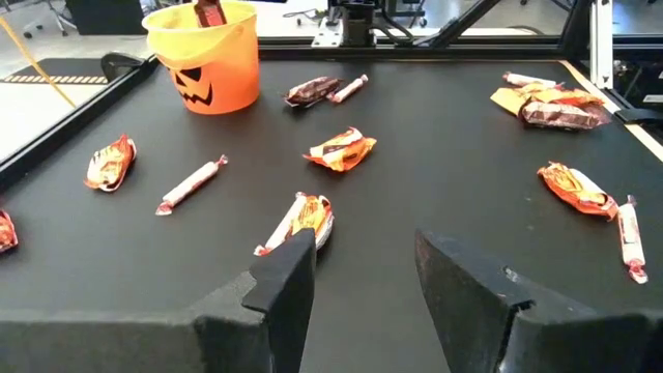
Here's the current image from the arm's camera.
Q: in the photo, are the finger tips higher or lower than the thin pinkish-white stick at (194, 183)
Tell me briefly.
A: The finger tips are lower in the photo.
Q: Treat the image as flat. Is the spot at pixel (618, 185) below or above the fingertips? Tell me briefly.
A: In the image, the spot at pixel (618, 185) is above the fingertips.
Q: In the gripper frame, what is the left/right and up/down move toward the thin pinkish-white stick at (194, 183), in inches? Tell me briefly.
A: It's 6.1 inches to the left and 2.2 inches down.
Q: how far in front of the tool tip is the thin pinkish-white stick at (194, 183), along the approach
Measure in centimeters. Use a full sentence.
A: The remaining forward travel before the fingers are even with the thin pinkish-white stick at (194, 183) is 22.7 centimeters.
